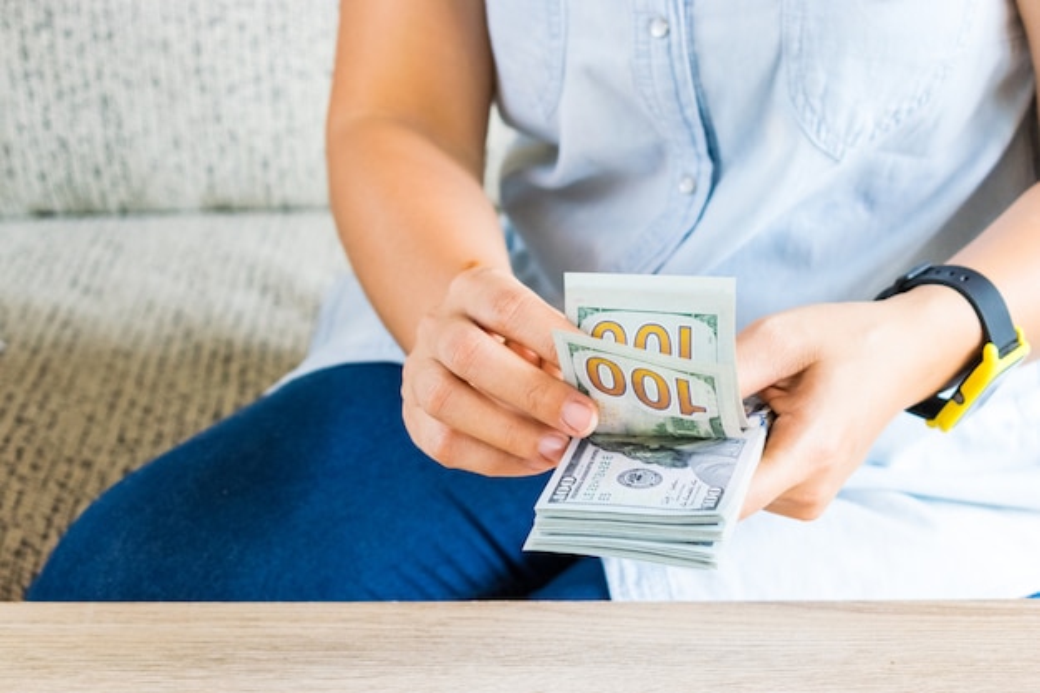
<question>Tell me the distance from the camera to the wristwatch.
Options: 113 centimeters | 77 centimeters</question>
<answer>77 centimeters</answer>
<question>Checking: how far is the blue jeans from my camera right now?
Options: 85 centimeters | 146 centimeters</question>
<answer>85 centimeters</answer>
<question>What's the camera's distance to the spot at pixel (519, 60)?
Options: 52 centimeters | 90 centimeters</question>
<answer>90 centimeters</answer>
<question>distance camera the spot at pixel (1037, 12)
Options: 28 centimeters | 80 centimeters | 47 centimeters</question>
<answer>80 centimeters</answer>
<question>What's the camera depth reading for the spot at pixel (798, 17)?
Options: 26 centimeters | 145 centimeters | 46 centimeters | 81 centimeters</question>
<answer>81 centimeters</answer>
<question>The spot at pixel (578, 248) — depth?
Options: 92 centimeters | 196 centimeters | 285 centimeters | 135 centimeters</question>
<answer>92 centimeters</answer>
